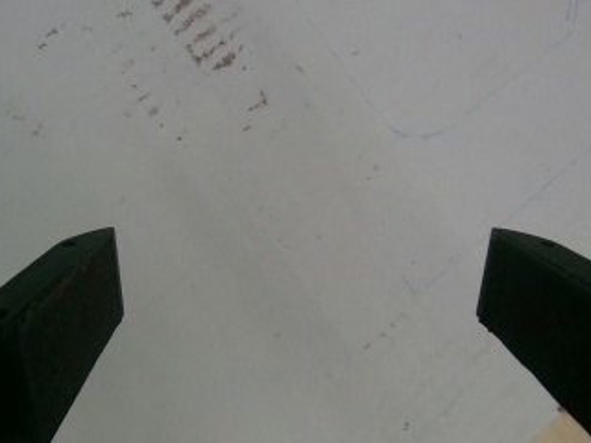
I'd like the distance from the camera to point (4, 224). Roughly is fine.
Its depth is about 22 cm.
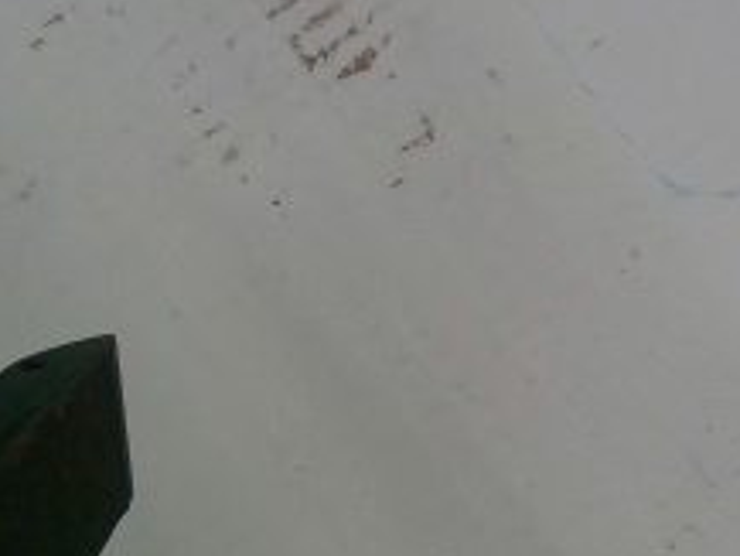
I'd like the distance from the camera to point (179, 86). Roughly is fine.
Its depth is about 26 cm.
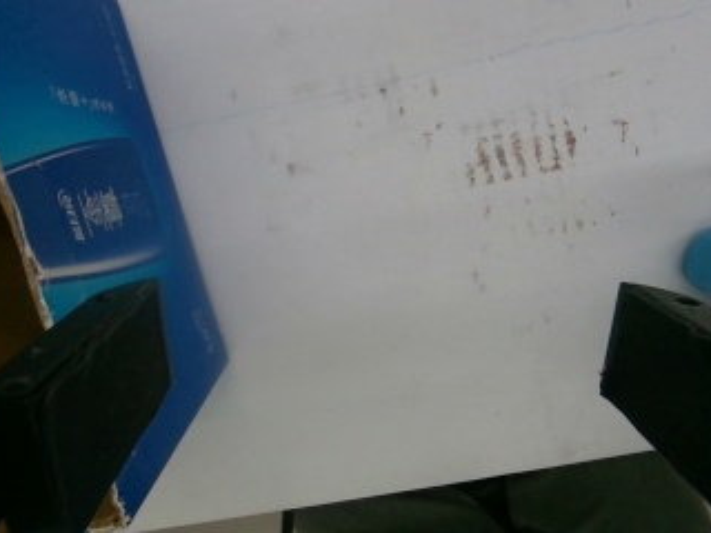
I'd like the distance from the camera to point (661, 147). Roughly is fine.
Its depth is about 32 cm.
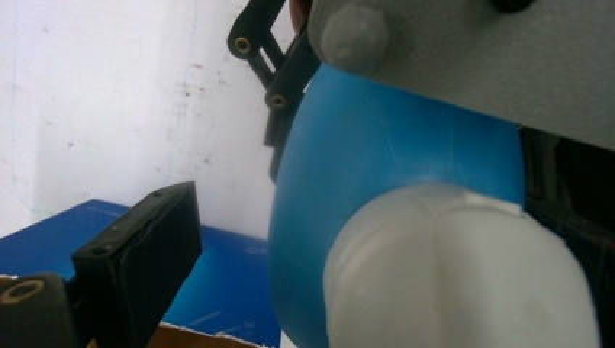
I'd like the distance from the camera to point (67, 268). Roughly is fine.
Its depth is about 25 cm.
